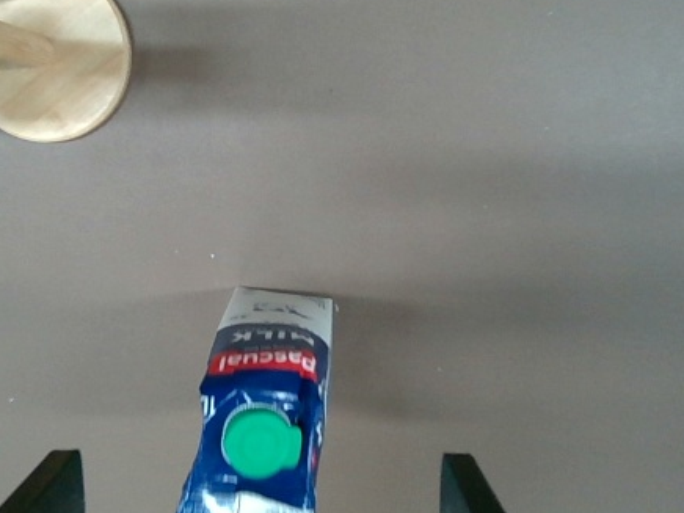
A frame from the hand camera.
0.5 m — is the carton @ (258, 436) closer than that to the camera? yes
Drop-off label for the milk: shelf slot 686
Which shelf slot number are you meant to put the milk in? The milk should go in shelf slot 686.
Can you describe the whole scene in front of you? I see a plain grey-brown surface with a blue and white Pascual milk carton with a green cap near the bottom, between the two dark fingertips of my gripper. Part of a light wooden object, with a flat base and a rod, shows in the top left corner. The rest of the surface is mostly empty, with soft shadows and a few tiny specks.
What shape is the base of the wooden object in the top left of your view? The base looks like a flat, round disc.
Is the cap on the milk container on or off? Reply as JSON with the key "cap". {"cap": "on"}
